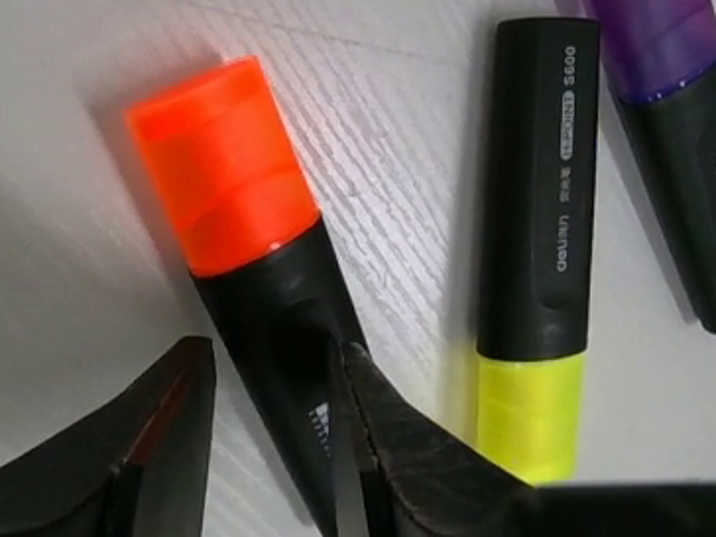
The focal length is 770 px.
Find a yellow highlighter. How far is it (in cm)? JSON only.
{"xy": [541, 120], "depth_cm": 15.8}
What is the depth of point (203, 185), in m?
0.133
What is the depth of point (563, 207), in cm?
16.3
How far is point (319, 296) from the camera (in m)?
0.147
